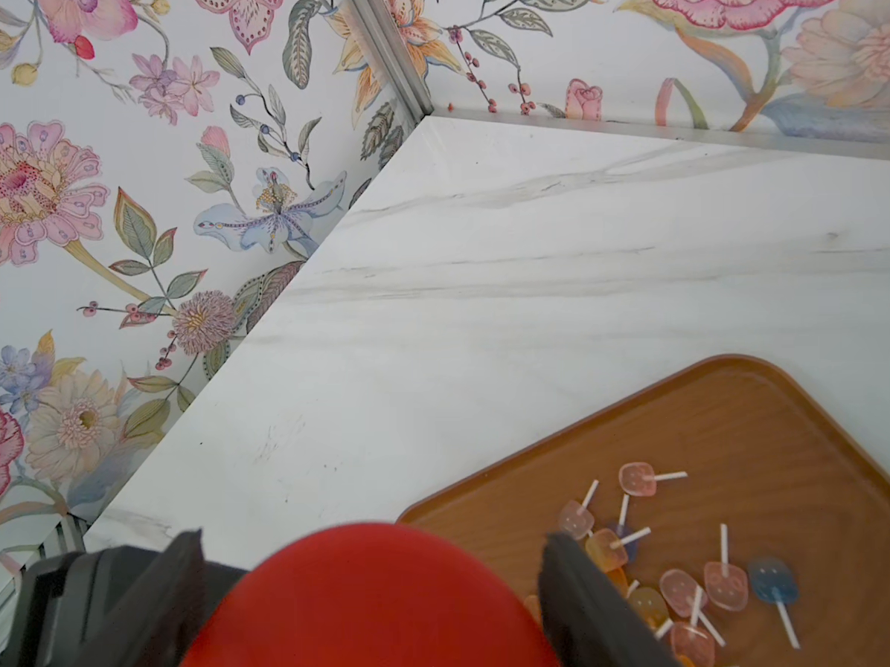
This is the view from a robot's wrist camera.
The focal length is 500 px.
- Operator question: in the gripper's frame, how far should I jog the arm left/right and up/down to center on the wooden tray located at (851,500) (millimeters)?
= right: 270; down: 140
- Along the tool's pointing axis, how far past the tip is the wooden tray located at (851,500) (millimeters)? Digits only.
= 143
